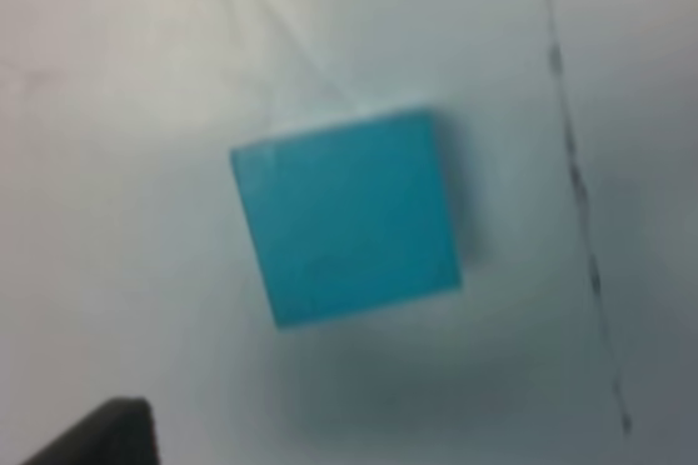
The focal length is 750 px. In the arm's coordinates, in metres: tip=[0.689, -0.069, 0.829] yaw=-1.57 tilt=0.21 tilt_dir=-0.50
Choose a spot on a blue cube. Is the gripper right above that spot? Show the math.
Blue cube: at (345, 205)
Going straight down, the gripper lands at: (385, 300)
Gap right in the picture ~ -0.011 m
Gap up in the picture ~ 0.029 m
Picture right, in the arm's axes = (cos(yaw), sin(yaw)) = (cos(-1.57), sin(-1.57)) = (0.001, -1.000)
Picture up, in the arm's axes = (-sin(yaw), cos(yaw)) = (1.000, 0.001)
Move = gap right * picture right + gap up * picture up = -0.011 * (0.001, -1.000) + 0.029 * (1.000, 0.001) = (0.029, 0.011) m
Goal = tip + move = (0.689, -0.069) + (0.029, 0.011) = (0.718, -0.058) m
Distance to move = sqrt(0.029**2 + 0.011**2) = 0.031 m
Lined up (within 0.02 m)? 0.031 >= 0.02, so no
